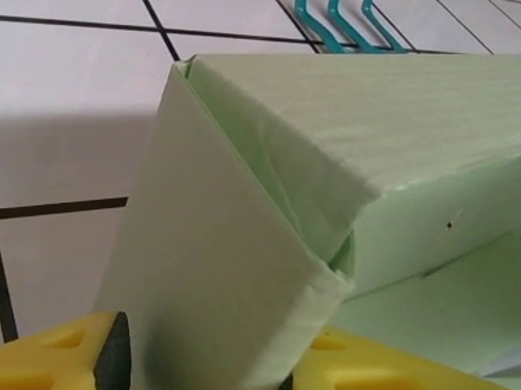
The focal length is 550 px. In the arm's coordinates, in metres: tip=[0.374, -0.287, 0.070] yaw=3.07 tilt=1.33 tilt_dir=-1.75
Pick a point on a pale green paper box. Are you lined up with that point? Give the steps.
Pale green paper box: pixel (282, 195)
Spot straight below the gripper: (194, 339)
Error right in the image ≈ -0.005 m (measured parallel to the ground, though from here the point appears right of the landing spot)
Error up in the image ≈ -0.001 m
Image right, in the arm's axes = (cos(yaw), sin(yaw)) = (cos(3.07), sin(3.07)) = (-0.997, 0.072)
Image up, in the arm's axes = (-sin(yaw), cos(yaw)) = (-0.072, -0.997)
Move = error right × image right + error up × image up = -0.005 × (-0.997, 0.072) + (-0.001) × (-0.072, -0.997) = (0.005, 0.001) m
Target = tip + move = (0.374, -0.287) + (0.005, 0.001) = (0.379, -0.286) m
Distance to move = √(0.005² + 0.001²) = 0.005 m
Lined up (within 0.02 m)? 0.005 < 0.02, so yes
